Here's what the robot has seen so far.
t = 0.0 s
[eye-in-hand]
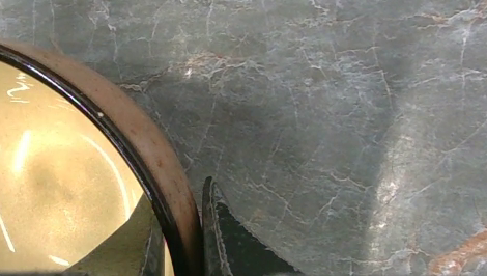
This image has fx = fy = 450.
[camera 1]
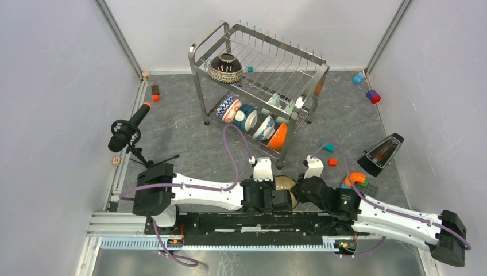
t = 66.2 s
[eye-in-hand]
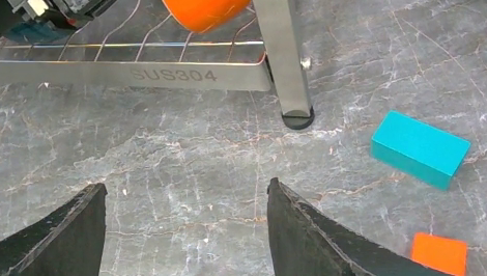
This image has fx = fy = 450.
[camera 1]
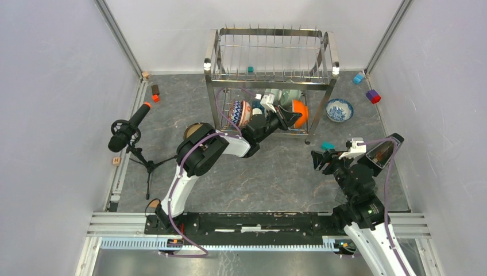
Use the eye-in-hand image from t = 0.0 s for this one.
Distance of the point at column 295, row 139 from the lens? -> 0.164 meters
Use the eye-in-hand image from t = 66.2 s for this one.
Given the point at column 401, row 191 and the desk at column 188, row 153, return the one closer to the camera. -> the point at column 401, row 191
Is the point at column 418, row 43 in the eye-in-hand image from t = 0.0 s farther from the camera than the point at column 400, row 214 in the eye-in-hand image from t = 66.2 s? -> no
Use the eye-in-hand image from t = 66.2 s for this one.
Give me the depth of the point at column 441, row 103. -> 0.319 meters
